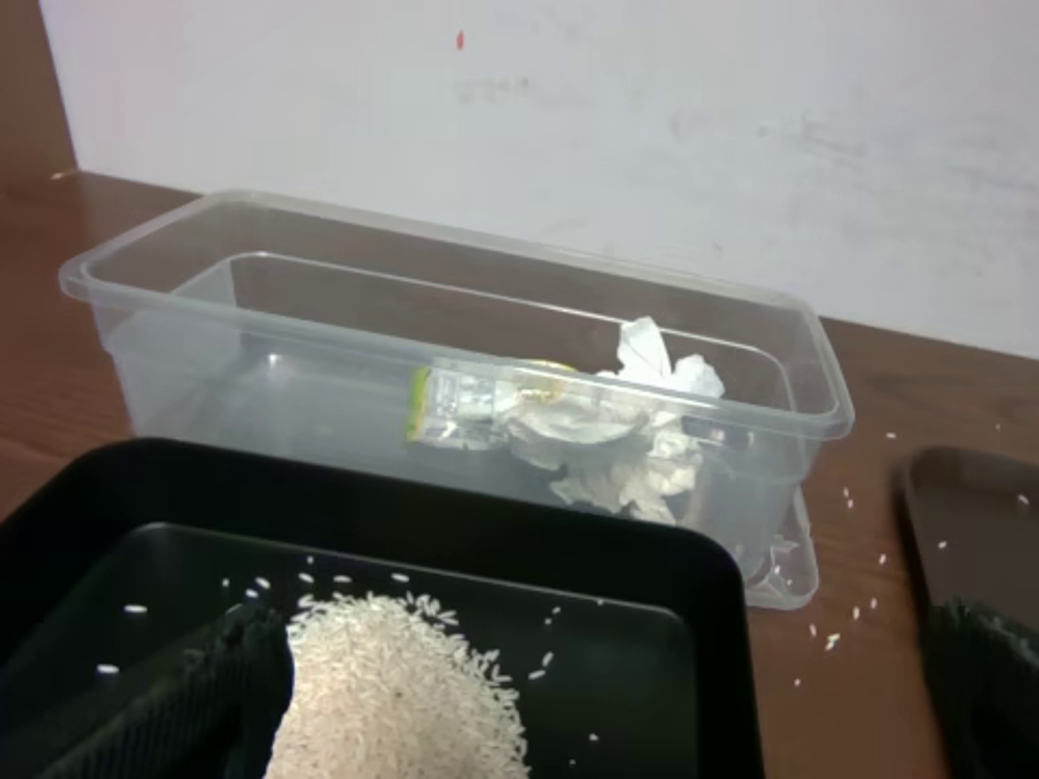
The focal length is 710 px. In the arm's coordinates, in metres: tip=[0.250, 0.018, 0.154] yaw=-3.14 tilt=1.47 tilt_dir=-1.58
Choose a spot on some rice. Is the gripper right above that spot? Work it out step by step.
Rice: pixel (403, 713)
Going straight down, the gripper lands: below the picture
Offset right in the picture ≈ -0.042 m
Offset up in the picture ≈ 0.088 m
Picture right, in the arm's axes = (cos(yaw), sin(yaw)) = (cos(-3.14), sin(-3.14)) = (-1.000, -0.002)
Picture up, in the arm's axes = (-sin(yaw), cos(yaw)) = (0.002, -1.000)
Move = offset right × picture right + offset up × picture up = -0.042 × (-1.000, -0.002) + 0.088 × (0.002, -1.000) = (0.042, -0.088) m
Target = tip + move = (0.250, 0.018) + (0.042, -0.088) = (0.292, -0.070) m
Length of the move = √(0.042² + (-0.088)²) = 0.098 m
Lined up (within 0.02 m)? 0.098 ≥ 0.02, so no
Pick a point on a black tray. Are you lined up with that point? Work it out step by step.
Black tray: pixel (167, 518)
Going straight down, the gripper lands: below the picture
Offset right in the picture ≈ -0.162 m
Offset up in the picture ≈ 0.162 m
Picture right, in the arm's axes = (cos(yaw), sin(yaw)) = (cos(-3.14), sin(-3.14)) = (-1.000, -0.002)
Picture up, in the arm's axes = (-sin(yaw), cos(yaw)) = (0.002, -1.000)
Move = offset right × picture right + offset up × picture up = -0.162 × (-1.000, -0.002) + 0.162 × (0.002, -1.000) = (0.162, -0.162) m
Target = tip + move = (0.250, 0.018) + (0.162, -0.162) = (0.412, -0.144) m
Length of the move = √(0.162² + (-0.162)²) = 0.229 m
Lined up (within 0.02 m)? 0.229 ≥ 0.02, so no
